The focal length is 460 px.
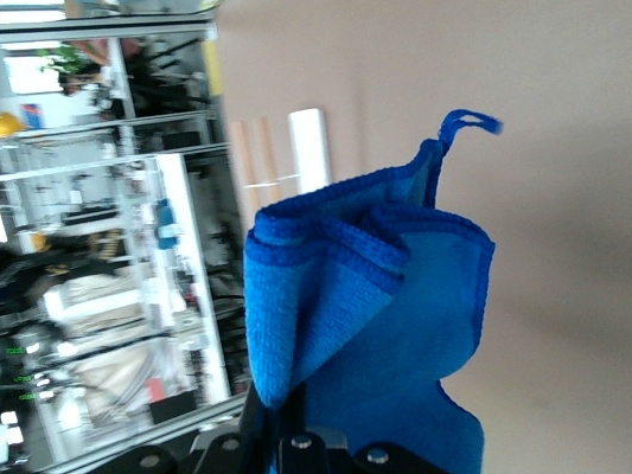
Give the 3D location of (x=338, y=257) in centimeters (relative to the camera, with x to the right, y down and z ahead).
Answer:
(0.7, 0.6, 13.7)

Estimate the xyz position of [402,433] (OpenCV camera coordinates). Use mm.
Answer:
(32, 72, 168)

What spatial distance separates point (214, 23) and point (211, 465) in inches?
54.33

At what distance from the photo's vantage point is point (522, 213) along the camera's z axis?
0.501 metres

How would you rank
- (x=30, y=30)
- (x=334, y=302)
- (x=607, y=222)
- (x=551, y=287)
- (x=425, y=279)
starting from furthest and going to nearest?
(x=30, y=30)
(x=551, y=287)
(x=607, y=222)
(x=425, y=279)
(x=334, y=302)

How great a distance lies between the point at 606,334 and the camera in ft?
1.472

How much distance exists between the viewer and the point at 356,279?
136mm

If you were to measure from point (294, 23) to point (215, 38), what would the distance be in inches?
22.85

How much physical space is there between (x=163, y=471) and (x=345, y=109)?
724 mm

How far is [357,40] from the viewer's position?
27.49 inches

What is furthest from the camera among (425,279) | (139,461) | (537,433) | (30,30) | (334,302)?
(30,30)

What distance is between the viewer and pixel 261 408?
139mm

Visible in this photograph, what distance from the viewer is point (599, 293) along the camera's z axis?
1.458 feet

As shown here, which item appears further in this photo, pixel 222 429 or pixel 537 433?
pixel 537 433

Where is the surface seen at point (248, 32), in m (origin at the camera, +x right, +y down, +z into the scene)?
(-0.163, -0.494, 1.103)

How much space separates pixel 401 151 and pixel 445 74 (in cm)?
13.5

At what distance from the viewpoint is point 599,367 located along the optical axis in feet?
1.521

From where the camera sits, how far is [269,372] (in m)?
0.136

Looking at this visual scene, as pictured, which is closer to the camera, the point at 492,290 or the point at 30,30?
the point at 492,290

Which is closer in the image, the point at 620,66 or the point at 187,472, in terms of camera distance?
the point at 187,472

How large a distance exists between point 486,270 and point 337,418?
0.075 m

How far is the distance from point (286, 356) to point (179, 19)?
1318mm

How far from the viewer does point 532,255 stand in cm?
50.1
